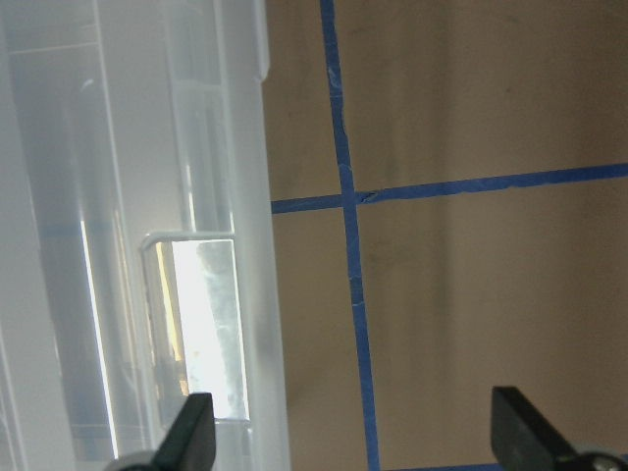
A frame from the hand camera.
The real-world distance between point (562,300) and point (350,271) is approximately 17 centimeters.
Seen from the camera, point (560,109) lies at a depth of 33 centimeters.
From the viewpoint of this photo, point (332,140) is 34 centimeters away.
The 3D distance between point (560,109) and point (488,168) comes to 6 centimeters.
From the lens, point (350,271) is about 36 centimeters away.
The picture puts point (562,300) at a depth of 36 centimeters.
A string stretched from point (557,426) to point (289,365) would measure 23 centimeters.
